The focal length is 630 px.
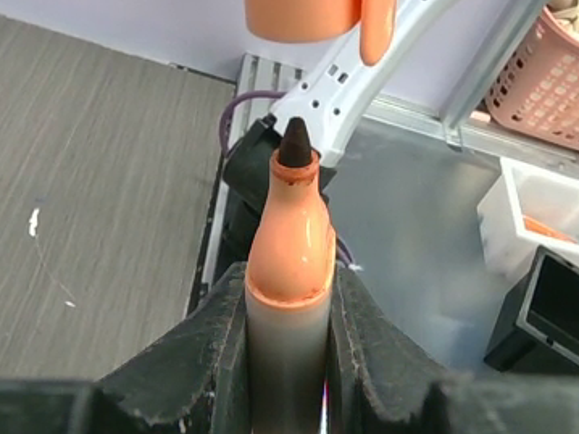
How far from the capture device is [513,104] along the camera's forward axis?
34.72 inches

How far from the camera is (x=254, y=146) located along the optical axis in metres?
0.515

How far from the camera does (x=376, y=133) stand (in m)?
0.817

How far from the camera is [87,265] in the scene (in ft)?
1.841

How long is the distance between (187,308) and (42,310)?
121 millimetres

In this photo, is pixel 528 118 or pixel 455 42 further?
pixel 528 118

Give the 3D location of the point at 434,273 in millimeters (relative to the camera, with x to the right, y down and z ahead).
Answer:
(158, 61, 687)

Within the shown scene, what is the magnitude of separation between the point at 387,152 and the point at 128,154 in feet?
1.062

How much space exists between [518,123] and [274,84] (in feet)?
1.182

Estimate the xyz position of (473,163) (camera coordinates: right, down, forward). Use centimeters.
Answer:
(24.6, -7.1, 84.0)

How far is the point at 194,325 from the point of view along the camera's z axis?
103 millimetres

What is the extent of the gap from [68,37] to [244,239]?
365 millimetres

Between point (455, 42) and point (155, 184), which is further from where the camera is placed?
point (455, 42)

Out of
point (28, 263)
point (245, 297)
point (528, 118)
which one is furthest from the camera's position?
point (528, 118)

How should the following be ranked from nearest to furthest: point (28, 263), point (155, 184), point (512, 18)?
point (28, 263) → point (155, 184) → point (512, 18)

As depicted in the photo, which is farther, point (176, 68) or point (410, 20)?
point (176, 68)

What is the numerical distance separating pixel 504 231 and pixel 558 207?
107 mm

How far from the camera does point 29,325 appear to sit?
0.508m

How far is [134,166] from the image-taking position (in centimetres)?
65.1

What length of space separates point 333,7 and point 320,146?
0.422m

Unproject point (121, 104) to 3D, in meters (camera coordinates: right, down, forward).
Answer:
(-0.188, -0.127, 0.706)

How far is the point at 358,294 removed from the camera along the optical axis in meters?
0.120

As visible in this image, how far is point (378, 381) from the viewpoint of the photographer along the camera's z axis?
0.080 m
